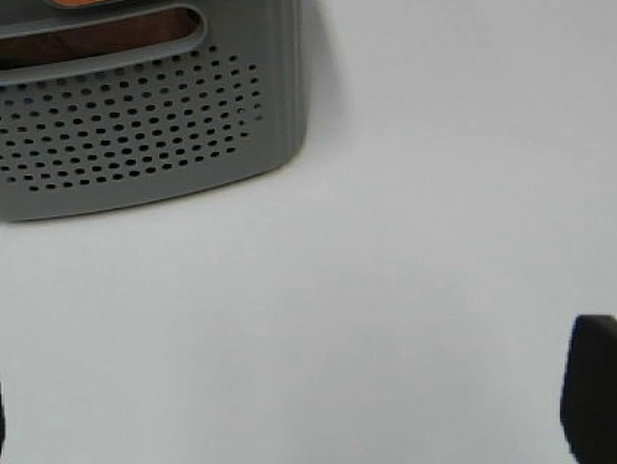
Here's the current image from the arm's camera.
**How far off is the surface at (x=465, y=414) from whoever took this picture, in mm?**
380 mm

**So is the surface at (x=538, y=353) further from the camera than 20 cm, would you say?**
yep

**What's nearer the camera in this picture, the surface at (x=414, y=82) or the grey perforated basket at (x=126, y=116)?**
the grey perforated basket at (x=126, y=116)

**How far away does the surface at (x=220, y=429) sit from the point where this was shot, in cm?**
38.0 cm

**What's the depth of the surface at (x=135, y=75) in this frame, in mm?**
380 mm

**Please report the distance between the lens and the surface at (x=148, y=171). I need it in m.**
0.447 m

